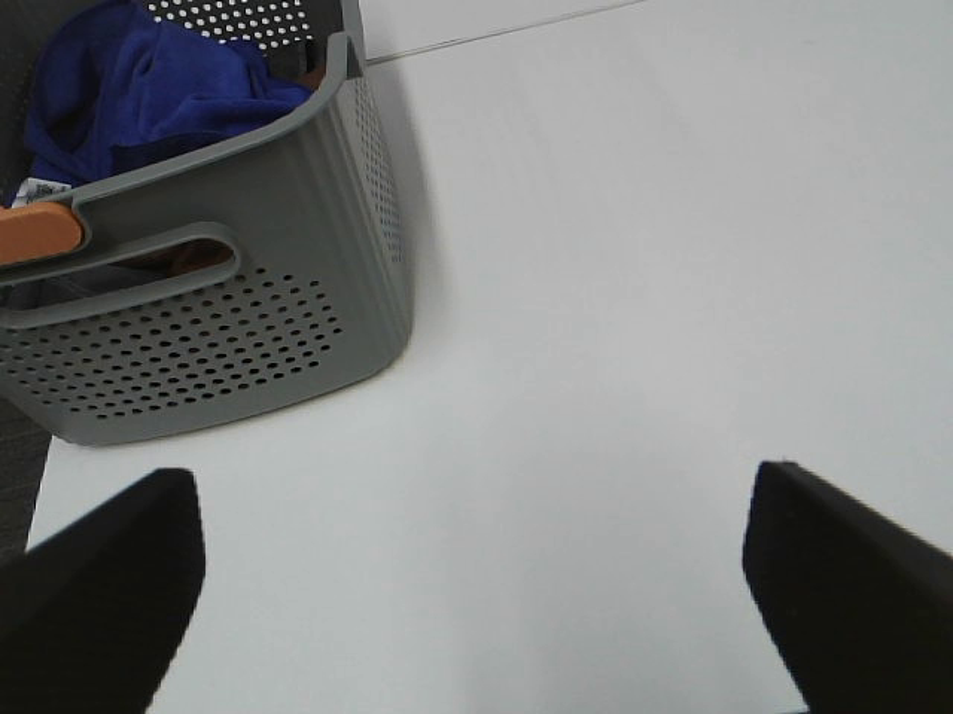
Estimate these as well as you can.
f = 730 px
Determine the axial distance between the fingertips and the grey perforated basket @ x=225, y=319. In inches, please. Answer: Around 9.9 inches forward.
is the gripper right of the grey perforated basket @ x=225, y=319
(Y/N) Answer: Y
